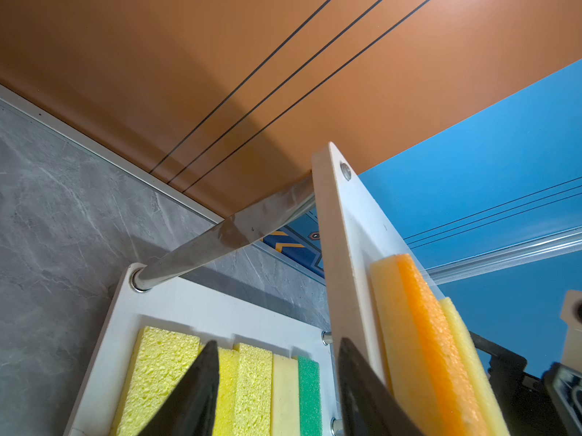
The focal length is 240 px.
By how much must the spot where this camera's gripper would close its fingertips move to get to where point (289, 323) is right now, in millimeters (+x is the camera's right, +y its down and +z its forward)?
(1, 157, 421)

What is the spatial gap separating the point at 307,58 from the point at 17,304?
43.7 centimetres

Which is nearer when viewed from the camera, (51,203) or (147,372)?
(147,372)

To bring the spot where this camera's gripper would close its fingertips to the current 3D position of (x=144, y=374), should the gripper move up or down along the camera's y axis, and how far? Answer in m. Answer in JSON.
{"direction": "down", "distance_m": 0.109}

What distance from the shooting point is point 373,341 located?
101mm

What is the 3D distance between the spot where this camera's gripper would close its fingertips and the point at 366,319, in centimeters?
3.9

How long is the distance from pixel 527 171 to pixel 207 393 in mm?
705

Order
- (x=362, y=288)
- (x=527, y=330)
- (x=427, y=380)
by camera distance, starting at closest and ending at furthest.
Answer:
(x=427, y=380) < (x=362, y=288) < (x=527, y=330)

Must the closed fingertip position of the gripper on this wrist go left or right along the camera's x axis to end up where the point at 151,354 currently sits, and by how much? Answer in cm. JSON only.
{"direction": "left", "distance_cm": 15.3}

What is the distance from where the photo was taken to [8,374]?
232 millimetres

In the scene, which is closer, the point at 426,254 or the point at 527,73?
the point at 527,73

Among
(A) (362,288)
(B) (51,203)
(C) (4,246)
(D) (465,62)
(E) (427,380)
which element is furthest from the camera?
(D) (465,62)

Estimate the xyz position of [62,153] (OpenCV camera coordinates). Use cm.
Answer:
(-33.1, -8.8, 33.6)

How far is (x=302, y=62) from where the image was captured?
330mm

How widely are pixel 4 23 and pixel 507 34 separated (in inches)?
24.46

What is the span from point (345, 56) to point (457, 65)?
0.159 metres

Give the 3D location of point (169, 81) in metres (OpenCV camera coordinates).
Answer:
(-0.174, -0.183, 0.338)

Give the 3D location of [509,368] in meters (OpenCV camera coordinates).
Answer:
(0.194, 0.125, 0.230)

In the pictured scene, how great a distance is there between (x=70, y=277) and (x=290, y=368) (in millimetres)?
363

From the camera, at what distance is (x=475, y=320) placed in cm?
79.0

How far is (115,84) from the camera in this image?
337mm

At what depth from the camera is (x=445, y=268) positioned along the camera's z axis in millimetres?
864

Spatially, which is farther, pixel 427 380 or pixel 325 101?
pixel 325 101

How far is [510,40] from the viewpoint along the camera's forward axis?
32.6cm

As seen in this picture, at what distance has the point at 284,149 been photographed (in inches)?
17.48

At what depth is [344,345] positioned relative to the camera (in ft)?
0.294

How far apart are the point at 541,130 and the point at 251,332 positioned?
2.005 feet
